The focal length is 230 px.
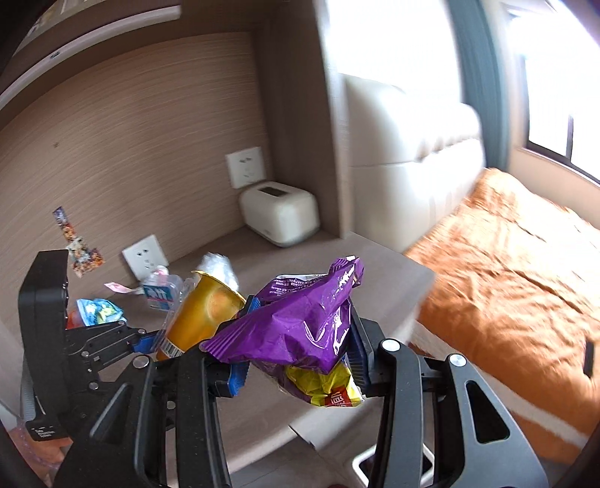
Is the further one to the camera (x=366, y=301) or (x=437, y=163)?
(x=437, y=163)

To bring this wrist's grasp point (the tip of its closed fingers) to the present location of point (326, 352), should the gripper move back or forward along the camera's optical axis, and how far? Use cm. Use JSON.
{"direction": "back", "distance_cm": 4.9}

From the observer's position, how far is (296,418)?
0.197 m

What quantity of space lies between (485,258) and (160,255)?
106.9cm

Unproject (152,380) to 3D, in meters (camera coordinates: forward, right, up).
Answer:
(0.058, -0.051, -0.046)

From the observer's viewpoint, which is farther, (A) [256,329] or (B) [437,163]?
(B) [437,163]

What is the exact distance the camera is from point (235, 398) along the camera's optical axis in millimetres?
219

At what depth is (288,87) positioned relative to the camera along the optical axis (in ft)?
1.233

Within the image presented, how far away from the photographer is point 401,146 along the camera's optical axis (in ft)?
1.916

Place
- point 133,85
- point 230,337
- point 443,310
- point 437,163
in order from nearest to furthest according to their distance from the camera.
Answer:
1. point 230,337
2. point 133,85
3. point 443,310
4. point 437,163

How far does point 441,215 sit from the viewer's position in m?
0.813

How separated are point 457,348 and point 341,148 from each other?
633 millimetres

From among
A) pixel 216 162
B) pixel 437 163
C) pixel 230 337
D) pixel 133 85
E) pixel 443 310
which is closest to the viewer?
pixel 230 337

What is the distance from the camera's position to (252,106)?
458 mm

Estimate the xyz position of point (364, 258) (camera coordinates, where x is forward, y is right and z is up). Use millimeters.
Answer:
(406, 118, -22)

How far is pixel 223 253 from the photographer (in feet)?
1.576

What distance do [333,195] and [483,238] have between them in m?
0.833

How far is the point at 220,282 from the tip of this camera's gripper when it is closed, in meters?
0.083

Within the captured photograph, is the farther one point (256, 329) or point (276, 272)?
point (276, 272)

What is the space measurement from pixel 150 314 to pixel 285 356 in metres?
0.393

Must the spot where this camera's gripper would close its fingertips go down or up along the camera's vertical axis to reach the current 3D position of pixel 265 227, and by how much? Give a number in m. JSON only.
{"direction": "up", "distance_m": 0.076}

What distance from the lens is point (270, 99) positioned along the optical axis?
43.4cm

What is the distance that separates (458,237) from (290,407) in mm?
939

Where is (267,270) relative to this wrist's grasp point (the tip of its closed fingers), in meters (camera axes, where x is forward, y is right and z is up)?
(0.285, -0.059, -0.006)

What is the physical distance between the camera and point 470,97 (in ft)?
4.103

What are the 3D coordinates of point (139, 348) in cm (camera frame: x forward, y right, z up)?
(14.8, -13.6, -8.7)

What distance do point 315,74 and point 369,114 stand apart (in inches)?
10.42
